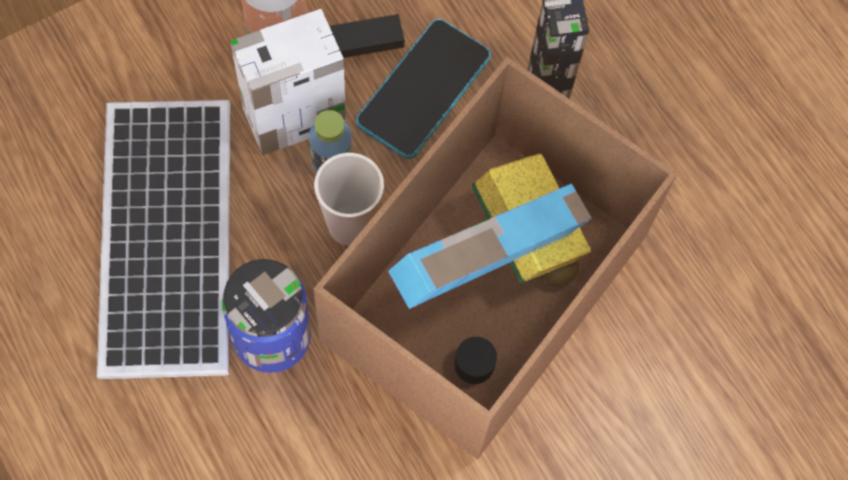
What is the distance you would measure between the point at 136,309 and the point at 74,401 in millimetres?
110

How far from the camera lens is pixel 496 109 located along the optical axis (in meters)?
1.52

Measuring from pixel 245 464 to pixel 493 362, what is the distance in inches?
10.43

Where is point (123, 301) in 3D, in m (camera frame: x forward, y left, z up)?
(1.500, 0.304, -0.062)

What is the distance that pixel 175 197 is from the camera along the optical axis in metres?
1.54

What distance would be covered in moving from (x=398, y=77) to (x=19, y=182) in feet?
1.37

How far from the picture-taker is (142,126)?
1567 mm

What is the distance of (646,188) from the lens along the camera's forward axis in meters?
1.46

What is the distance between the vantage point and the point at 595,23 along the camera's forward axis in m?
1.65

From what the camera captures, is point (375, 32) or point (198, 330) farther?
point (375, 32)

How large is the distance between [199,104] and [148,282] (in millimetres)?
206

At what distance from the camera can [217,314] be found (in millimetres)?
1499

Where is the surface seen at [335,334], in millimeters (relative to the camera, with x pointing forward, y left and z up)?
(1440, 86, -92)

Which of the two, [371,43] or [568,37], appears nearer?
[568,37]

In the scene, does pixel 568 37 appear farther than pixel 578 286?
No

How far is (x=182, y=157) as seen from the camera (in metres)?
1.56

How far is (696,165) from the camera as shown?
5.222 feet
